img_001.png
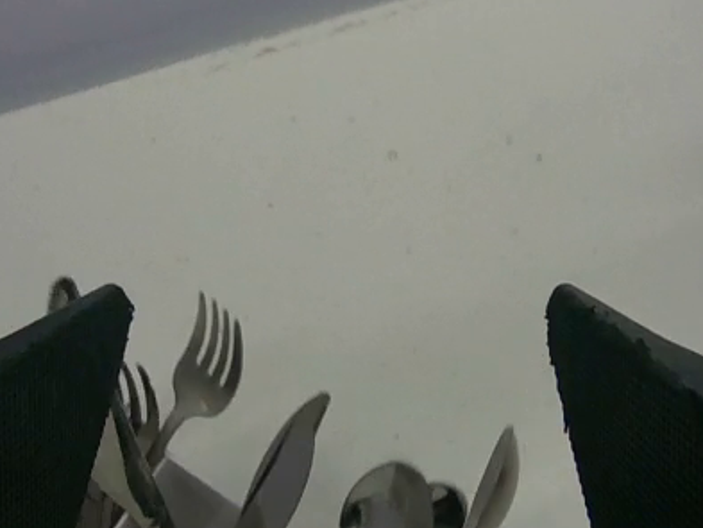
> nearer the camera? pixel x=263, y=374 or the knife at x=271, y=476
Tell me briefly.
I'd say the knife at x=271, y=476.
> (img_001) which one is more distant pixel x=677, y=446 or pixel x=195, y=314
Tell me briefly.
Pixel x=195, y=314, it's more distant.
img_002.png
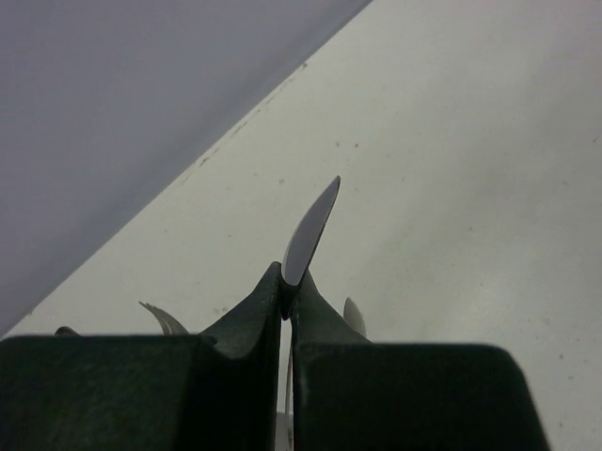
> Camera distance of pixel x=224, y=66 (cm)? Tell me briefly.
56.5 cm or so.
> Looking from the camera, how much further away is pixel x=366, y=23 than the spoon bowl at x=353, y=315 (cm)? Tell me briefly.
Just about 24.7 cm.
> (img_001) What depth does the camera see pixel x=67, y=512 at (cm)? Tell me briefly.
I'd say 12.4 cm.
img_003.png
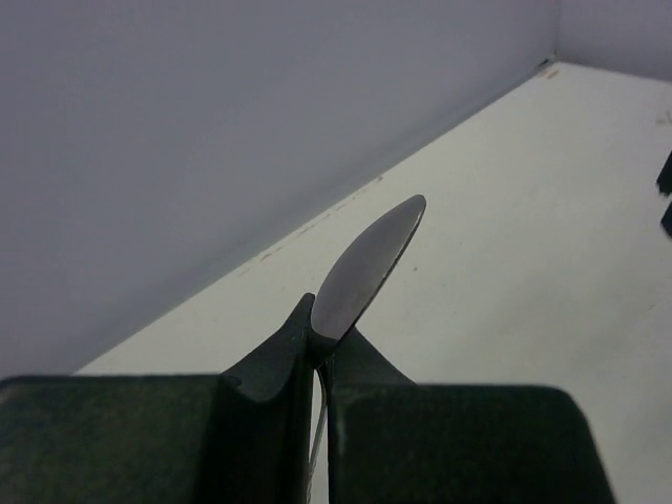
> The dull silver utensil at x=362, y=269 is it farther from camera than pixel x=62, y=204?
no
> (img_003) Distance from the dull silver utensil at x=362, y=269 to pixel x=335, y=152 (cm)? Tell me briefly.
Roughly 59.0 cm in a straight line.
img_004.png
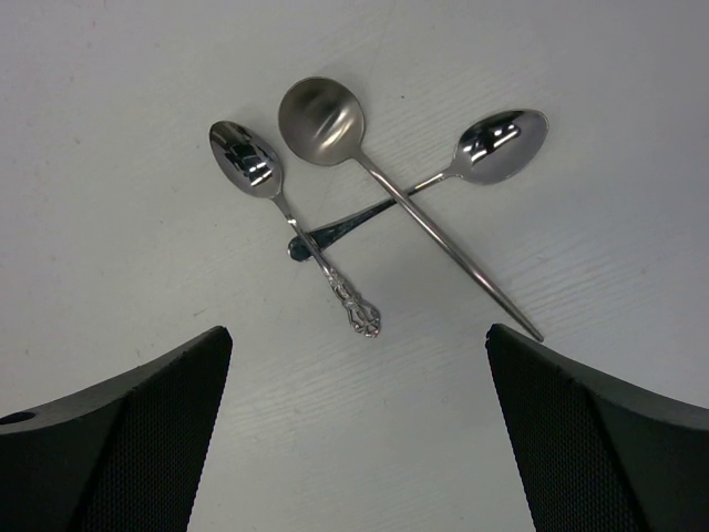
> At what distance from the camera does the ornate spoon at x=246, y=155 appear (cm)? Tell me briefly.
Maybe 26.0 cm.
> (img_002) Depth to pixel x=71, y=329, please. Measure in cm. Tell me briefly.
Depth: 47.5 cm.
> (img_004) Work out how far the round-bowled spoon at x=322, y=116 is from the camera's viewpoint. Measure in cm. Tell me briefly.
Close to 24.8 cm.
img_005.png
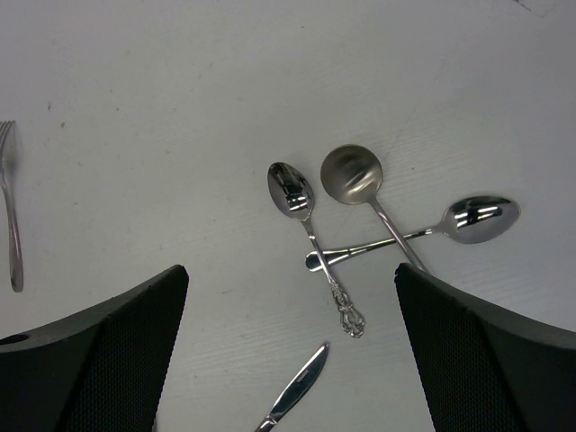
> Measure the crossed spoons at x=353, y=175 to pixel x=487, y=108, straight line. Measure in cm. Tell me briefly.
Approximately 11.7 cm.
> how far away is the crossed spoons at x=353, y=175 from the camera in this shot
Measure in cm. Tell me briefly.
Roughly 27.7 cm from the viewpoint.
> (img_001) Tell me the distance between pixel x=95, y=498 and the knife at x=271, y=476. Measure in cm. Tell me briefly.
Looks like 6.8 cm.
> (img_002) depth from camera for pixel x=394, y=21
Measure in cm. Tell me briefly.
Maybe 58.6 cm.
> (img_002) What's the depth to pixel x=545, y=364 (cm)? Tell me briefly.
Looks like 28.9 cm.
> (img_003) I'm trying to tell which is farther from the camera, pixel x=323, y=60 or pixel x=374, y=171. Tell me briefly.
Pixel x=374, y=171 is farther.
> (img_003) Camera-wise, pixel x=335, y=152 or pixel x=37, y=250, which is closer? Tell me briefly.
Pixel x=37, y=250 is nearer the lens.
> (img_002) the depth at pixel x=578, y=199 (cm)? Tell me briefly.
Somewhere near 34.5 cm.
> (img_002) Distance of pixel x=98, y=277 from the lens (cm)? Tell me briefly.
51.3 cm from the camera.
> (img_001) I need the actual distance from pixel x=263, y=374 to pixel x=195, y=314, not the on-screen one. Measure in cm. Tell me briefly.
I'd say 6.0 cm.
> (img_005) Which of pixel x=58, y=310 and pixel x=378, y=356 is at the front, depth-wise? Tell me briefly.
Looks like pixel x=378, y=356.
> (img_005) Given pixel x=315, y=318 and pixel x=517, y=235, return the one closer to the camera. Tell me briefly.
Pretty sure it's pixel x=517, y=235.
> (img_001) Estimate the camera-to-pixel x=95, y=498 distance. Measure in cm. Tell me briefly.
27.5 cm.
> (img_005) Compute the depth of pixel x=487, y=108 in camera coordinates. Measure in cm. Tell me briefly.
About 27.3 cm.
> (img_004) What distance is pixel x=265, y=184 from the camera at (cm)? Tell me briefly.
Roughly 27.1 cm from the viewpoint.
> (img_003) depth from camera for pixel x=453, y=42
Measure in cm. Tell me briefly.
About 68.4 cm.
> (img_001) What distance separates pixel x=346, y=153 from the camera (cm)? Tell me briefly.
Depth: 51.2 cm.
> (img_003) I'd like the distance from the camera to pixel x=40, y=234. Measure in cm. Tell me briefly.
Looks like 51.7 cm.
